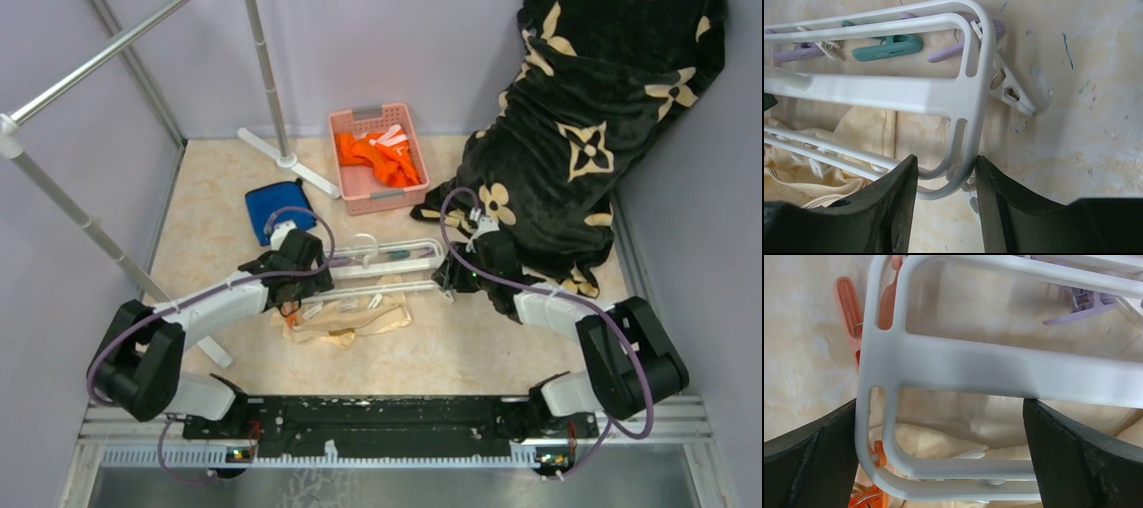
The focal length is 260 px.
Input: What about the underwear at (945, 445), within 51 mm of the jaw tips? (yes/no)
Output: Yes.
